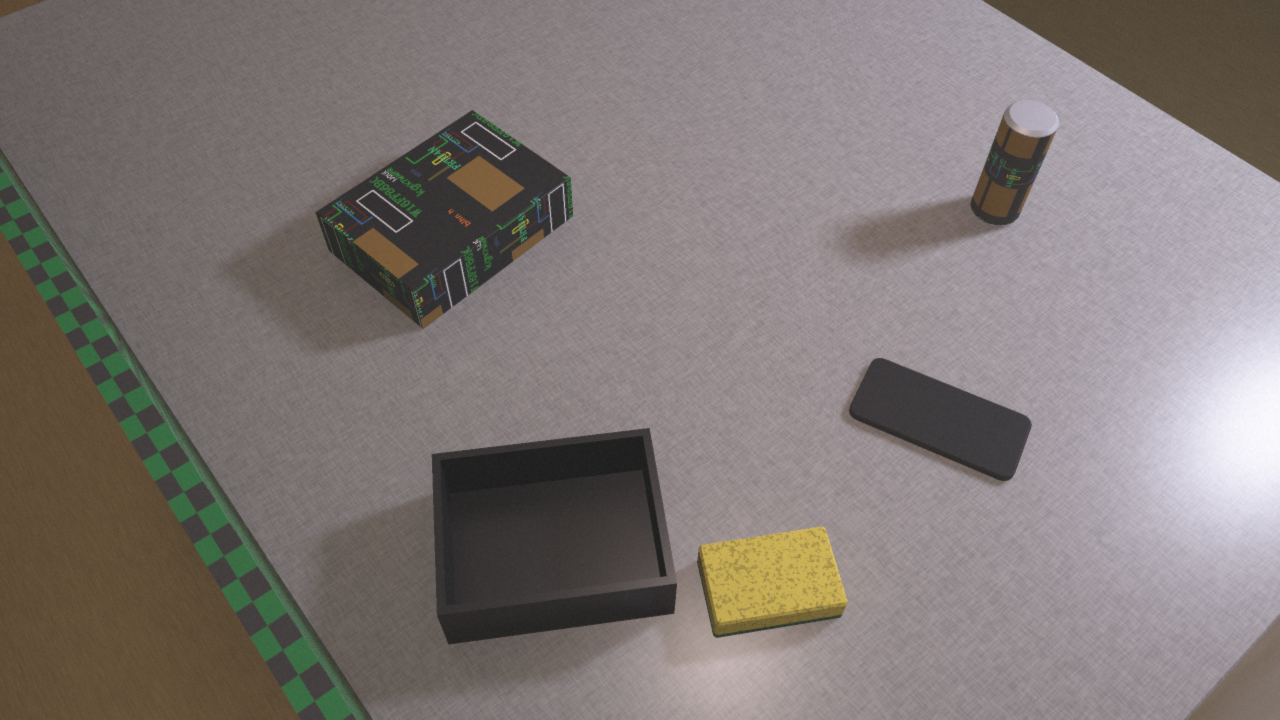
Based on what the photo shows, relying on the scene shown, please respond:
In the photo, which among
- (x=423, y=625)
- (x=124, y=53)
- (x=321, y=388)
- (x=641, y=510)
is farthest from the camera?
(x=124, y=53)

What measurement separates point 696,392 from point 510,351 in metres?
0.187

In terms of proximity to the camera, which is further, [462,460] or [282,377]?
[282,377]

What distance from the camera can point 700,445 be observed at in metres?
0.950

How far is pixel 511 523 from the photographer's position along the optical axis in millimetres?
899

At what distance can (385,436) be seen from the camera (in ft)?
3.127

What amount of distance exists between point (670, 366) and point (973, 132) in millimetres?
490

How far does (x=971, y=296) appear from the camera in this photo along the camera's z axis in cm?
105.6

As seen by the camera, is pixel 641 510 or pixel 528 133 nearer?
pixel 641 510

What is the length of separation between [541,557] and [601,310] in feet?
0.901

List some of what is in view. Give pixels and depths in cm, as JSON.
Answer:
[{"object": "phone", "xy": [941, 418], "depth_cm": 95.9}, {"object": "sponge", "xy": [770, 582], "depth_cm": 84.1}]

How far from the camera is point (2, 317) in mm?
2037

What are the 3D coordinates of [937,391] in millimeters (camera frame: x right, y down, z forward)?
(281, 30, 977)

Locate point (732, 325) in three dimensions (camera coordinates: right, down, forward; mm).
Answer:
(92, -34, 1032)

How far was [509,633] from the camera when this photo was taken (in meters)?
0.838

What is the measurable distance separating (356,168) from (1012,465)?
0.757 metres

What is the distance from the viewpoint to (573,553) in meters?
0.883

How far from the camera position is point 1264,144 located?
2354 millimetres
